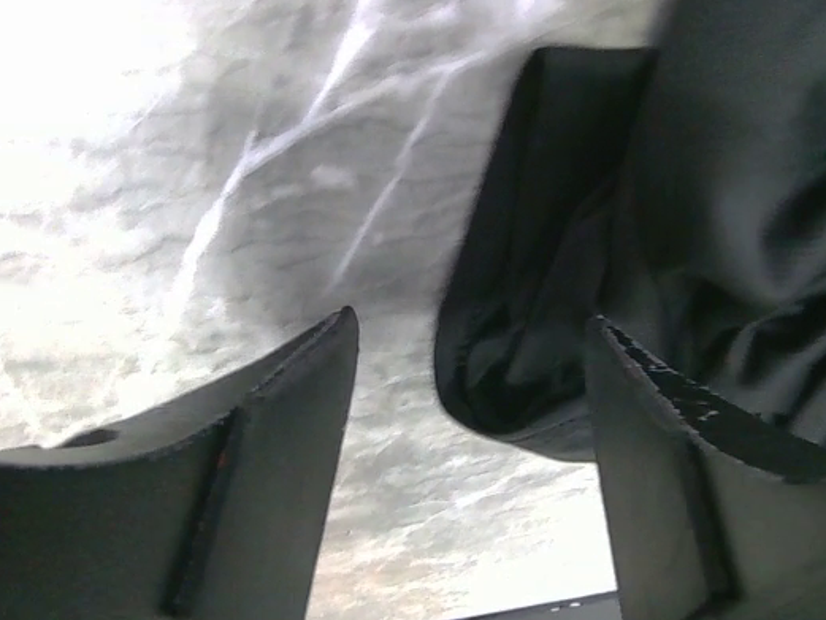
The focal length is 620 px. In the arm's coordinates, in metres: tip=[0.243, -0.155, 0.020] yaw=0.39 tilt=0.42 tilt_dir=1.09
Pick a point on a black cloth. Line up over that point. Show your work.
Black cloth: pixel (766, 187)
Spot straight below the gripper: (459, 304)
Offset right in the image ≈ 0.062 m
Offset up in the image ≈ 0.036 m
Image right, in the arm's axes = (cos(yaw), sin(yaw)) = (cos(0.39), sin(0.39)) = (0.925, 0.380)
Image up, in the arm's axes = (-sin(yaw), cos(yaw)) = (-0.380, 0.925)
Move = offset right × image right + offset up × image up = 0.062 × (0.925, 0.380) + 0.036 × (-0.380, 0.925) = (0.044, 0.057) m
New position = tip + move = (0.243, -0.155) + (0.044, 0.057) = (0.287, -0.098) m
Length of the move = √(0.044² + 0.057²) = 0.072 m
Lined up to begin with (within 0.02 m)? 0.072 ≥ 0.02, so no
